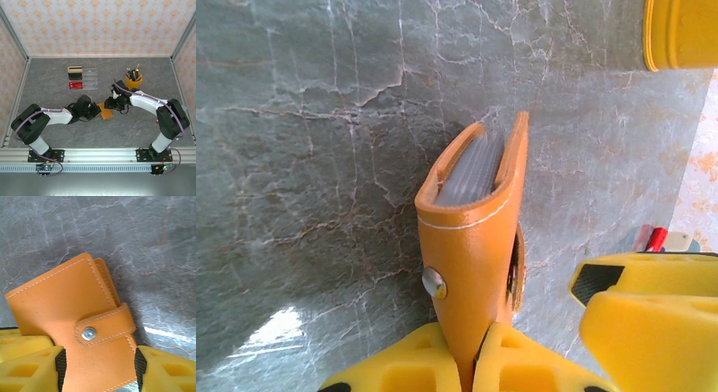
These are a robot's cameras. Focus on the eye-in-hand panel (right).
Is the orange card holder near (x=475, y=223) within a radius of 3 cm around the gripper fingertips?
A. Yes
B. No
B
